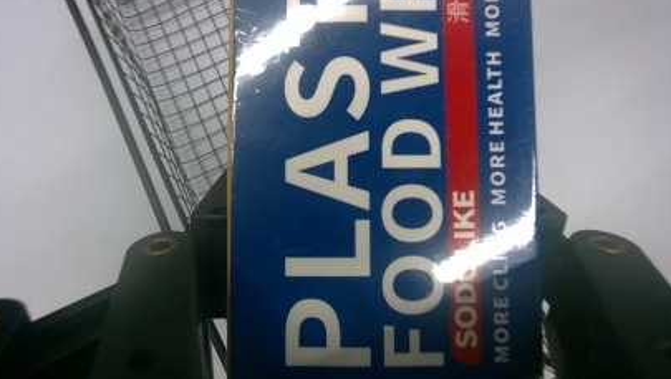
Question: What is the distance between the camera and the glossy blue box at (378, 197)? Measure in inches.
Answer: 2.7 in

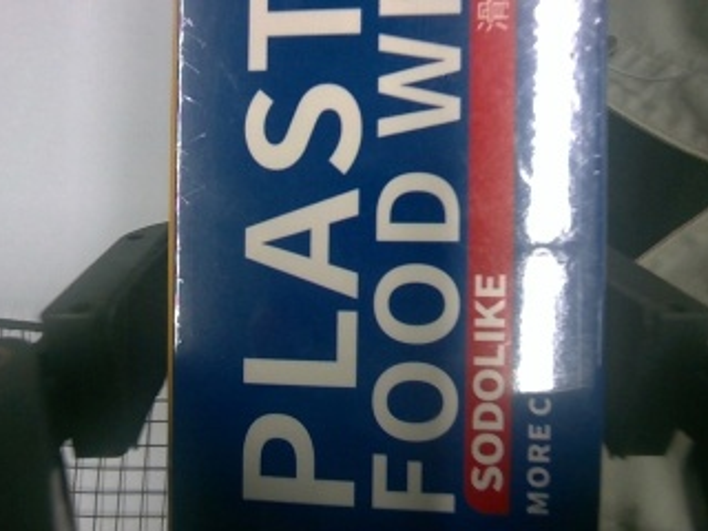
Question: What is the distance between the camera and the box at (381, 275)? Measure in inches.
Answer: 2.8 in

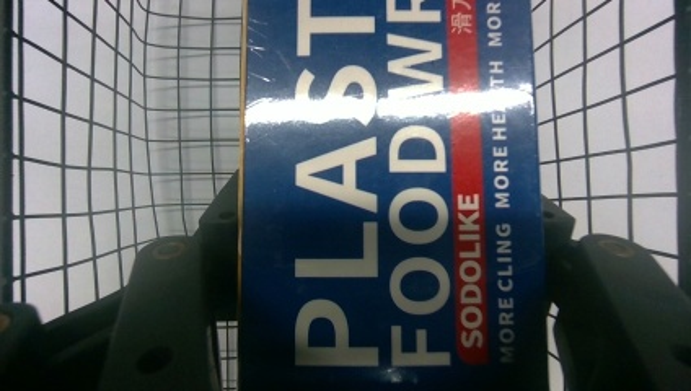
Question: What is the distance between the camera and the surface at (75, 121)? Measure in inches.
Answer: 5.9 in

